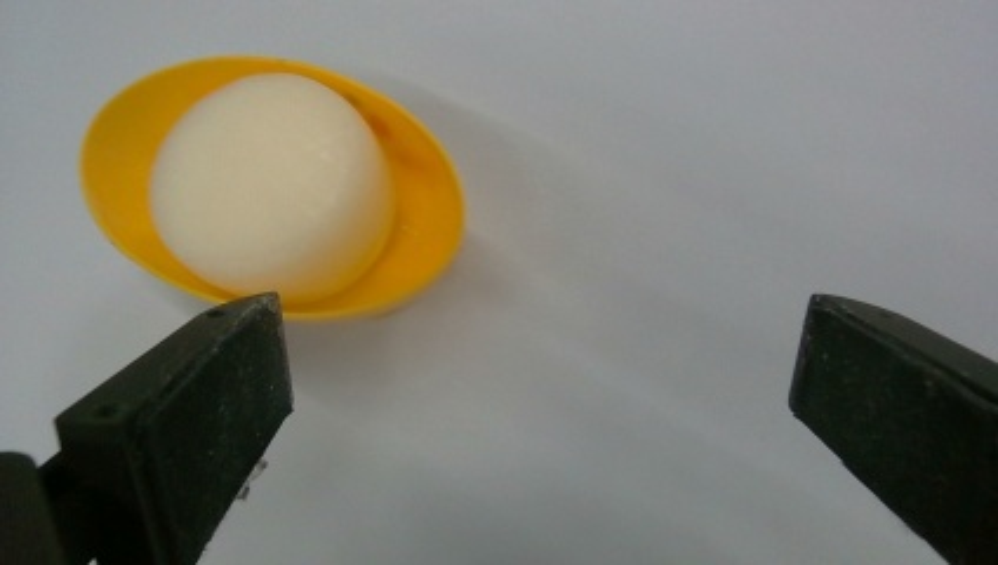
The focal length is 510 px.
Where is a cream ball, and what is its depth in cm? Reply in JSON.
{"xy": [271, 203], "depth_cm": 13.2}
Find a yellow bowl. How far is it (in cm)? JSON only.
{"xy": [140, 114], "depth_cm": 16.2}
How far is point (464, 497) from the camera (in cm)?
16.3
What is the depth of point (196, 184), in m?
0.14
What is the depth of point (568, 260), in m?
0.18
